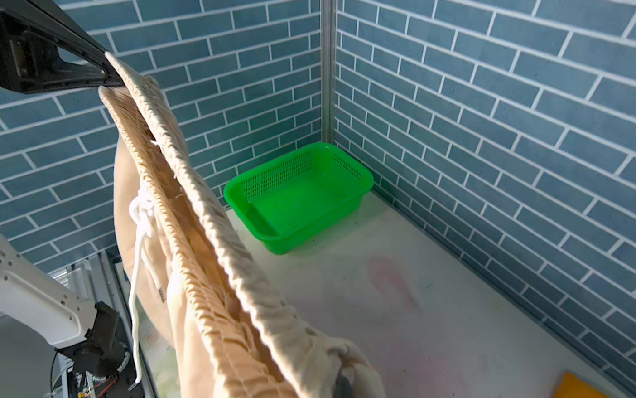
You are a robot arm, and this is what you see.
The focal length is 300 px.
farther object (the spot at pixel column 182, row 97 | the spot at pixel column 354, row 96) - the spot at pixel column 354, row 96
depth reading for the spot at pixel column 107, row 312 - 21.1 inches
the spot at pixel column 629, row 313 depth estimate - 20.7 inches
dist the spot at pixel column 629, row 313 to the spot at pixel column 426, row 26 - 24.8 inches
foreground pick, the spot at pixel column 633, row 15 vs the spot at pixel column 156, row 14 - the spot at pixel column 633, row 15
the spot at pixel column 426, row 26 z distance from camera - 25.5 inches
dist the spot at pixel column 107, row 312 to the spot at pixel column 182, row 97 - 17.9 inches
